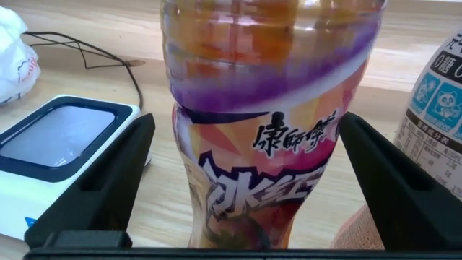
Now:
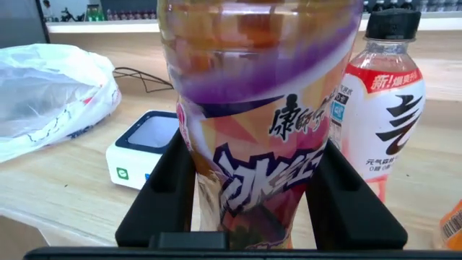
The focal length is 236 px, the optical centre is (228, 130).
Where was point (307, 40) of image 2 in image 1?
on the gripper
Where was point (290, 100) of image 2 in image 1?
on the gripper
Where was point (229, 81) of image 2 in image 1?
moved
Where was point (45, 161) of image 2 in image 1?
out of view
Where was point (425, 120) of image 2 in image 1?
hidden
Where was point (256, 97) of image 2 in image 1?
moved
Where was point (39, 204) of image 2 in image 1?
out of view
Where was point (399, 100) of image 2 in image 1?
out of view
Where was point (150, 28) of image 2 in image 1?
out of view
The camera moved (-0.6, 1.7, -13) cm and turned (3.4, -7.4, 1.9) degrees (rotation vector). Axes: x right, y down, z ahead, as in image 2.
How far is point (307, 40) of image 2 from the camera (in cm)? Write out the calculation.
Match in image 1: it moves with the camera, so can't triangulate
Depth by eye ~ 5.7 cm
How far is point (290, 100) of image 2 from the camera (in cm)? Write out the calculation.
Match in image 1: it moves with the camera, so can't triangulate
Depth by eye ~ 6.6 cm
